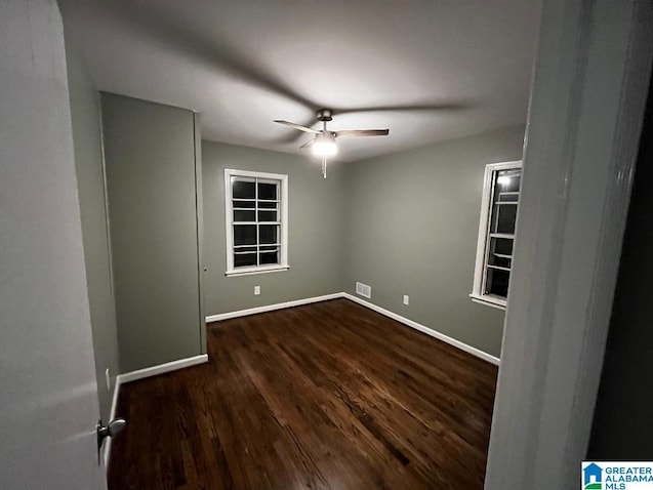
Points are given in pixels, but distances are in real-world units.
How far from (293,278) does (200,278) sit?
1.82 metres

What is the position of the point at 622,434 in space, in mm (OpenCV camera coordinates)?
(496, 317, 431)

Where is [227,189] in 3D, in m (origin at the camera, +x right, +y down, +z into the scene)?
(-1.34, -0.75, 3.48)

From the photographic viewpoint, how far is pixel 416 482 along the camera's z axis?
1.48m

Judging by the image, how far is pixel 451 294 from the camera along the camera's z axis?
3114mm

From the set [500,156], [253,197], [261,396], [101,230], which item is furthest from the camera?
[253,197]

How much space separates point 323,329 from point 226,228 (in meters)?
1.91

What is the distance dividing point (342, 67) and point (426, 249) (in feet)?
7.98

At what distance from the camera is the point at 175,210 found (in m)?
2.34

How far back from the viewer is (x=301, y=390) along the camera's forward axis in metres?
2.23

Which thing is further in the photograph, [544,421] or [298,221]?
[298,221]

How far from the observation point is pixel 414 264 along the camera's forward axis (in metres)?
3.53

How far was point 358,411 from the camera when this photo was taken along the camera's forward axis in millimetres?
1999

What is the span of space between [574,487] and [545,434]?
0.11 m

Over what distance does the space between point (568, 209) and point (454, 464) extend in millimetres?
1914

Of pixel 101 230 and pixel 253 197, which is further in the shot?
pixel 253 197

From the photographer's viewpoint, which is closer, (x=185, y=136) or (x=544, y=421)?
(x=544, y=421)

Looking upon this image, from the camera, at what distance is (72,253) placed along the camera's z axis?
63cm

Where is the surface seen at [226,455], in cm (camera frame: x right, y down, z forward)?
(-63, 132, 161)

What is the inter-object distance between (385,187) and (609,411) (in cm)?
363

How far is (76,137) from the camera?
1.30 meters

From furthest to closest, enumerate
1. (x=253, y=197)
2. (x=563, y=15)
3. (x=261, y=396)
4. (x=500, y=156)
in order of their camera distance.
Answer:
(x=253, y=197) → (x=500, y=156) → (x=261, y=396) → (x=563, y=15)

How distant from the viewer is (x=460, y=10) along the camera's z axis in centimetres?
115
